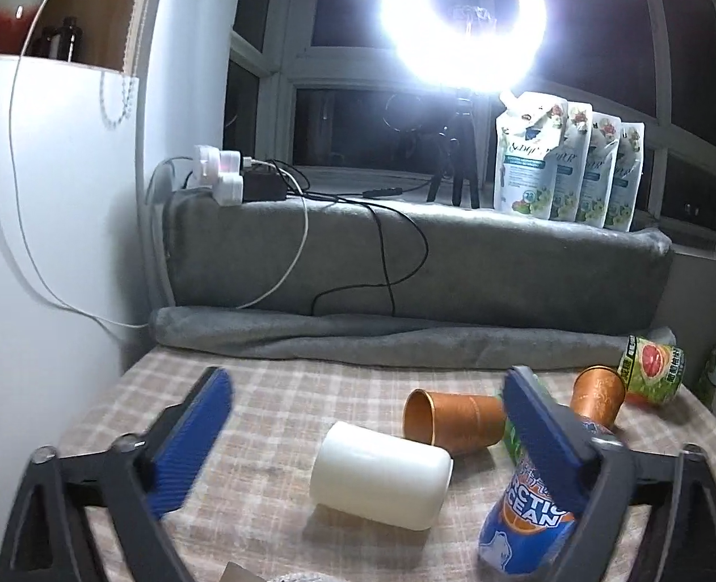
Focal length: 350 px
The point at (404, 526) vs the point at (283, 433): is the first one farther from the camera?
No

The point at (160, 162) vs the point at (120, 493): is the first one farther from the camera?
Yes

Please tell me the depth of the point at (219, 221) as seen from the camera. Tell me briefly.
The depth of the point at (219, 221) is 446 mm.

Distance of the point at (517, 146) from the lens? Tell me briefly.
From the viewpoint of this photo, the point at (517, 146) is 511 mm away.

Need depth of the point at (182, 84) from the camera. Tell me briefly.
The point at (182, 84) appears at a camera distance of 481 mm.

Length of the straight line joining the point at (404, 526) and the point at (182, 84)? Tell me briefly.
As the crow flies, the point at (404, 526) to the point at (182, 84) is 689 mm.

